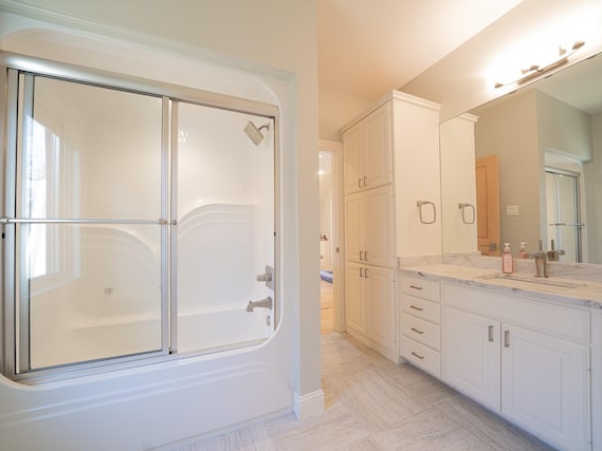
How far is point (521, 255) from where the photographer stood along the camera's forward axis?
1779 millimetres

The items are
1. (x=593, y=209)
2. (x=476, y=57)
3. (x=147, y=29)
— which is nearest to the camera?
(x=147, y=29)

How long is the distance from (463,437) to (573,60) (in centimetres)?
243

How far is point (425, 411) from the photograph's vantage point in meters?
1.53

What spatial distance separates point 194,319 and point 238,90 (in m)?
1.94

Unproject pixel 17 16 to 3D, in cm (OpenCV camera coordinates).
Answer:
(-126, -93, 103)

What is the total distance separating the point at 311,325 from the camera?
150cm

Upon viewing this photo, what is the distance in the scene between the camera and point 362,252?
2.46 meters

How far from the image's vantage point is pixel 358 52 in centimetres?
223

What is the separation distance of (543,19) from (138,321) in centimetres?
367

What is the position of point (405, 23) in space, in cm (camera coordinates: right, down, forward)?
(86, -166, 193)

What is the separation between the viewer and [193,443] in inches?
50.0

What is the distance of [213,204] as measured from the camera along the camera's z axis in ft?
7.69

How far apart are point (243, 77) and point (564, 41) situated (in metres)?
2.15

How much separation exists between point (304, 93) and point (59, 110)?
62.4 inches

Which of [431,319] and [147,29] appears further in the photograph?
[431,319]

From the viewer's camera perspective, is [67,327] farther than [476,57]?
No

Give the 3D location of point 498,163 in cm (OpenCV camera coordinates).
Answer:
(162, -51, 194)

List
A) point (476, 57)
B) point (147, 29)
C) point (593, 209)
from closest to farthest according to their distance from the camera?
point (147, 29) < point (593, 209) < point (476, 57)

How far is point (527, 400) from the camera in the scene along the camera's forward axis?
4.13ft

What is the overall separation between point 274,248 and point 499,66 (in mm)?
2354

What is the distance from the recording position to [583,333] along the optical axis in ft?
3.55

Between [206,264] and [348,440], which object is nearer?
[348,440]
